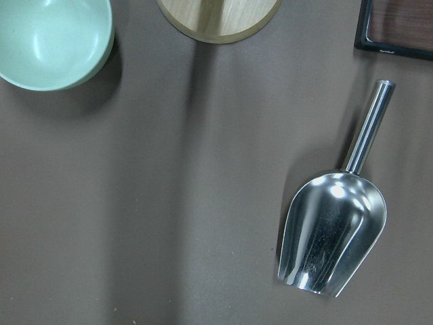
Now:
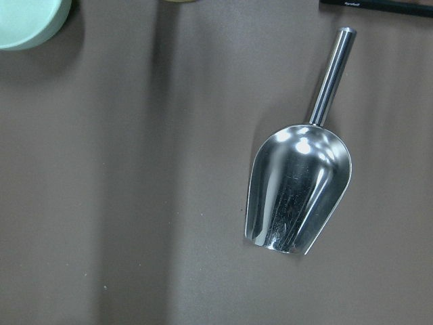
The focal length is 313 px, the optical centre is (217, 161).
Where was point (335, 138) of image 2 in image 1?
[372, 186]
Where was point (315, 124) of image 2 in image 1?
[352, 172]
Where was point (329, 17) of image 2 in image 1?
[364, 62]
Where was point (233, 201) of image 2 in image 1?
[264, 240]
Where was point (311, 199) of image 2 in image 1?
[344, 242]
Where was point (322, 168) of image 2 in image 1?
[355, 213]
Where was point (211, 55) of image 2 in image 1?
[246, 97]
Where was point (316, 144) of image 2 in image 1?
[351, 190]
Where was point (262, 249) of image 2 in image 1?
[292, 288]
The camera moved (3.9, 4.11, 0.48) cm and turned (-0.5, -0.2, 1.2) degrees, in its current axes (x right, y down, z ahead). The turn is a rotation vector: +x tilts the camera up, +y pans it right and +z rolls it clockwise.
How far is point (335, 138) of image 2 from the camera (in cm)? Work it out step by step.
Match in image 1: (372, 186)
Lens distortion: small
Corrected for the turn = (372, 186) rotated by (0.5, 0.2, -1.2) degrees = (374, 180)
Parallax in y = 180 - 138 = 42 px
Pixels from centre = 180 - 161 = 19 px
Depth = (focal length * move down - pixels from centre * move ahead) / parallax = (313 * 4.11 - 19 * 0.48) / 42 = (1286.43 - 9.12) / 42 = 1277.31 / 42 = 30.4 cm
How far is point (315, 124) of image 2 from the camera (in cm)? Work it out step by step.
Match in image 1: (352, 172)
Lens distortion: small
Corrected for the turn = (352, 172) rotated by (0.5, 0.2, -1.2) degrees = (353, 166)
Parallax in y = 166 - 124 = 42 px
Pixels from centre = 166 - 161 = 5 px
Depth = (focal length * move down - pixels from centre * move ahead) / parallax = (313 * 4.11 - 5 * 0.48) / 42 = (1286.43 - 2.4) / 42 = 1284.03 / 42 = 30.6 cm
